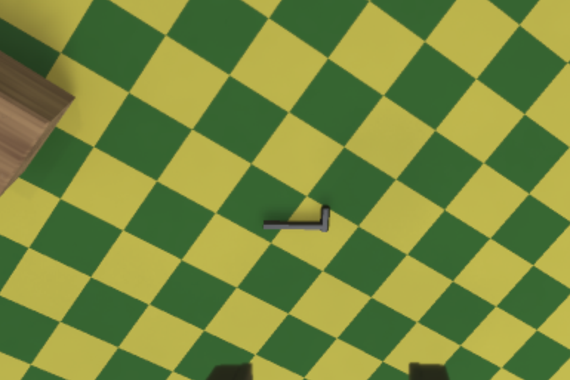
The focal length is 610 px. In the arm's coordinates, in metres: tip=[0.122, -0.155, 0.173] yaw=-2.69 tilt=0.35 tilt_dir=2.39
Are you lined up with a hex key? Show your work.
Hex key: at (302, 225)
Going straight down, the gripper lands at: (311, 86)
Offset right in the image: about -0.008 m
Offset up in the image: about -0.073 m
Image right, in the arm's axes = (cos(yaw), sin(yaw)) = (cos(-2.69), sin(-2.69)) = (-0.900, -0.436)
Image up, in the arm's axes = (-sin(yaw), cos(yaw)) = (0.436, -0.900)
Move = offset right * image right + offset up * image up = -0.008 * (-0.900, -0.436) + (-0.073) * (0.436, -0.900) = (-0.025, 0.069) m
Target = tip + move = (0.122, -0.155) + (-0.025, 0.069) = (0.097, -0.086) m
Length of the move = sqrt((-0.025)^2 + 0.069^2) = 0.073 m
Lined up (within 0.02 m)? 0.073 >= 0.02, so no
